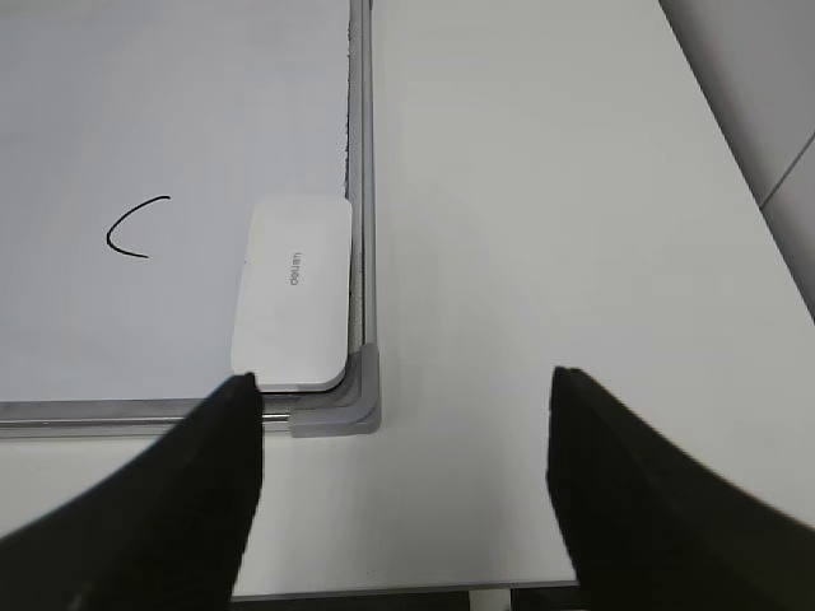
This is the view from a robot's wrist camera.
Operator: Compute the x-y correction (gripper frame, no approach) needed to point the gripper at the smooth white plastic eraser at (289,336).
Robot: 5.8cm left / 9.2cm down.
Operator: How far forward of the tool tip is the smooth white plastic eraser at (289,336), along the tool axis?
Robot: 19.5cm.
